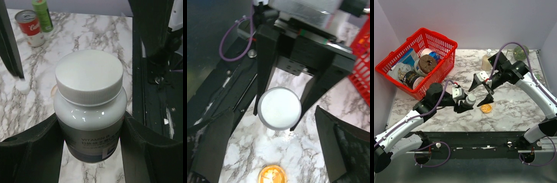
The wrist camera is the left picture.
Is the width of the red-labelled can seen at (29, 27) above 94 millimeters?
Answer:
nope
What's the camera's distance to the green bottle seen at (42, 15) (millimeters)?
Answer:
about 524 millimeters
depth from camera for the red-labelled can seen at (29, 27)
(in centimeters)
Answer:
about 47.5 centimeters
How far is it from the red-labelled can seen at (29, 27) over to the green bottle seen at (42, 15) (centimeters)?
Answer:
about 8.4 centimeters
